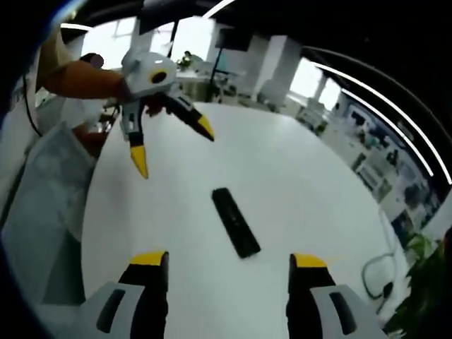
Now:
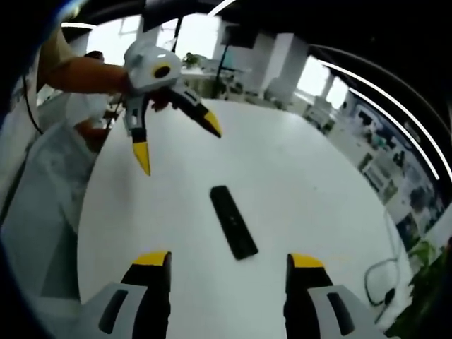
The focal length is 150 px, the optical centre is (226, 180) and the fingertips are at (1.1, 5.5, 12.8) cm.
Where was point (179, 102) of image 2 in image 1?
[172, 107]
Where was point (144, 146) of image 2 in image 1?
[141, 150]
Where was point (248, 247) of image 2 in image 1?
[251, 246]
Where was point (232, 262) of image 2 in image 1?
[236, 260]
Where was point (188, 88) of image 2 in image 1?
[182, 93]
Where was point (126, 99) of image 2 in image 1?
[122, 104]
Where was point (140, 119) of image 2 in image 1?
[137, 124]
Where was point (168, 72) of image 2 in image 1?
[164, 77]
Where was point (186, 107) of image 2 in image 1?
[180, 112]
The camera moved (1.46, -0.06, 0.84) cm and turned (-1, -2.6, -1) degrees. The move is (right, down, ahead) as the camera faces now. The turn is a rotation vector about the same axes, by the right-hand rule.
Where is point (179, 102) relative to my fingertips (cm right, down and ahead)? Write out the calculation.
Match in image 1: (172, 107)
Lens distortion: too large to triangulate
Depth by eye ≈ 21.7 cm
Right of the camera ≈ -7.9 cm
Down from the camera ≈ -13.0 cm
From the fingertips = (right, down, depth) - fingertips = (-7.9, -13.0, 21.7) - (1.1, 5.5, 12.8) = (-9.0, -18.5, 8.9) cm
Between the fingers? no
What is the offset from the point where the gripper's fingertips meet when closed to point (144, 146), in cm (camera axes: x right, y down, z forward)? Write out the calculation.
Match in image 1: (141, 150)
Lens distortion: too large to triangulate
Depth by eye ≈ 17.7 cm
Right of the camera ≈ -11.1 cm
Down from the camera ≈ -4.6 cm
From the fingertips = (right, down, depth) - fingertips = (-11.1, -4.6, 17.7) - (1.1, 5.5, 12.8) = (-12.2, -10.1, 4.9) cm
Between the fingers? no
